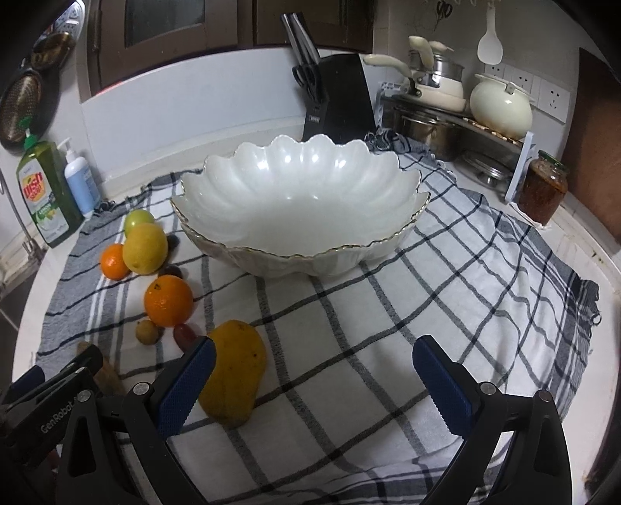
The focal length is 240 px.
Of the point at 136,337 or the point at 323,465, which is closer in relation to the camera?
the point at 323,465

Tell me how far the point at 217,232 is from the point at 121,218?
25.5 cm

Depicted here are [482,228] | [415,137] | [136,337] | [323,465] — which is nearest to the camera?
[323,465]

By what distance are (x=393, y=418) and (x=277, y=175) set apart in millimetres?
341

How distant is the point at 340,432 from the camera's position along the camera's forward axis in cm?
13.4

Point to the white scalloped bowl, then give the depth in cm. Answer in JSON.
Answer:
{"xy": [307, 202], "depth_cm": 31.9}

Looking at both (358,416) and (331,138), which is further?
(331,138)

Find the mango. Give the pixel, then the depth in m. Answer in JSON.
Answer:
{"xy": [235, 373], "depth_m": 0.135}

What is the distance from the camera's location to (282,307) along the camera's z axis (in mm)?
207

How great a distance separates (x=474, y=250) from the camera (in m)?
0.264

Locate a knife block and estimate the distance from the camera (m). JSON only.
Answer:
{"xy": [338, 97], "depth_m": 0.403}

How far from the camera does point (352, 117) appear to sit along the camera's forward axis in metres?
0.449

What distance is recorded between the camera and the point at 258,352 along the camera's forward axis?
0.150 m

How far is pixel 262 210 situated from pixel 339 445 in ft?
0.903

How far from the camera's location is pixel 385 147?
1.604 feet

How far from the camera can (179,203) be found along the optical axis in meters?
0.208

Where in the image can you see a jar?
(543, 188)

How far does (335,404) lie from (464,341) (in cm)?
12.8

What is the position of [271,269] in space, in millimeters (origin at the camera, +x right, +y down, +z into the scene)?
(-31, 1, 178)

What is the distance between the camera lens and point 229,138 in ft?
1.505

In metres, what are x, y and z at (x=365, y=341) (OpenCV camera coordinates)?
(0.042, 0.060, 0.184)
